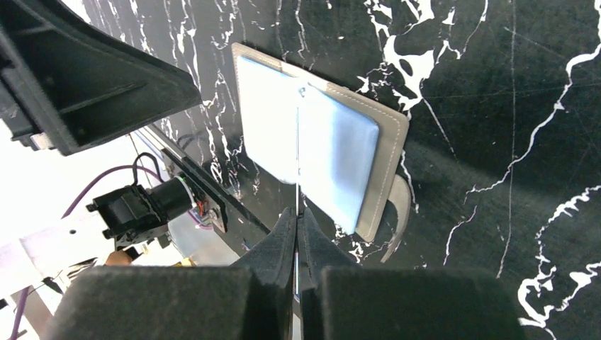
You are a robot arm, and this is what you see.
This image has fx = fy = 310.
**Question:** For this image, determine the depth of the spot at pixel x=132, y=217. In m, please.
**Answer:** 0.44m

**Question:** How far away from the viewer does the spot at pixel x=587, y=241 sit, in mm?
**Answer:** 130mm

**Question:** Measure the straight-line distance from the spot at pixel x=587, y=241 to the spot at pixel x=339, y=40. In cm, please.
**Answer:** 15cm

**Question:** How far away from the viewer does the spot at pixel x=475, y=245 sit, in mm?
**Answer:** 172mm

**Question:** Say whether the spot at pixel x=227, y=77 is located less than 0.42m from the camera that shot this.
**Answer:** yes

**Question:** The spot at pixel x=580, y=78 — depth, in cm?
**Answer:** 11cm

